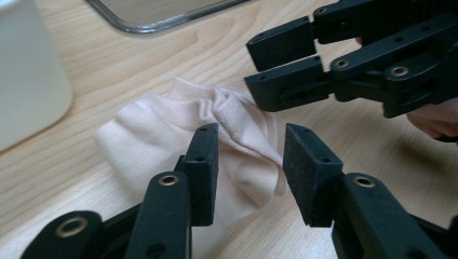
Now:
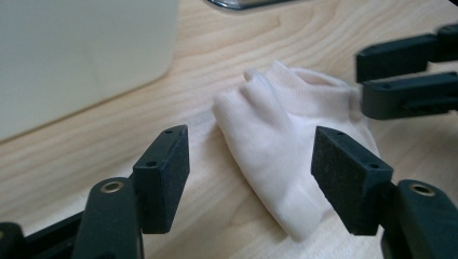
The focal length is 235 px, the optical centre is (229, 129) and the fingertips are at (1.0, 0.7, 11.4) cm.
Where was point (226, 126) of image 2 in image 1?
[108, 157]
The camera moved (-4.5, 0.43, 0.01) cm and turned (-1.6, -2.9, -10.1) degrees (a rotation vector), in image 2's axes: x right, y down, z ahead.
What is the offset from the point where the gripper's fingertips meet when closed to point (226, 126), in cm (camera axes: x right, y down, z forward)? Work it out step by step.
Same point in image 1: (108, 157)
Lens distortion: small
With the camera's turn undone = (108, 157) rotated by (1.6, 2.9, 10.1) degrees = (120, 130)
Disparity in x = 120 - 226 = -106 px
Pixels from centre = 120 - 229 = -109 px
Depth = (focal length * move right - pixels from centre * move ahead) / disparity = (235 * (-4.5) - (-109) * 0.01) / (-106) = (-1057.5 - (-1.09)) / (-106) = -1056.41 / (-106) = 10.0 cm
Right of the camera = (x - centre x) * depth / focal length = (226 - 229) * 10.0 / 235 = -0.1 cm
Down from the camera = (y - centre y) * depth / focal length = (126 - 129) * 10.0 / 235 = -0.1 cm
From the fingertips = (right, down, depth) - fingertips = (-0.1, -0.1, 10.0) - (1.0, 0.7, 11.4) = (-1.1, -0.8, -1.4) cm
Between the fingers? maybe
